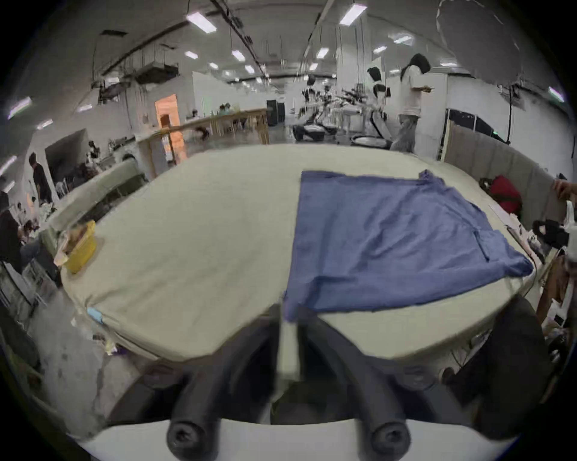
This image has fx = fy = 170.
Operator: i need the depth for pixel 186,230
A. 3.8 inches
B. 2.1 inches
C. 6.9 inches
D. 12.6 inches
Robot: D
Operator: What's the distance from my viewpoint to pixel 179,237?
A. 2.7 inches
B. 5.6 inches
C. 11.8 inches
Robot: C
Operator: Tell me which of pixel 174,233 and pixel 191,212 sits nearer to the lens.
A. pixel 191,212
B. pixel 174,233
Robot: B
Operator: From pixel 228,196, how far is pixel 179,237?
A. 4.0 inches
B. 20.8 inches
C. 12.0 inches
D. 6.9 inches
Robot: D
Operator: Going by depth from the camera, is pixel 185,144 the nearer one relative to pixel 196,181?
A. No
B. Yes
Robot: A
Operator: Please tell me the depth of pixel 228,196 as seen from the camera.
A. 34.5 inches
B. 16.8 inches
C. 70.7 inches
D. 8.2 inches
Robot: B
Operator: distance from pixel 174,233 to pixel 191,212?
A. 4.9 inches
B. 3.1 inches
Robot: B
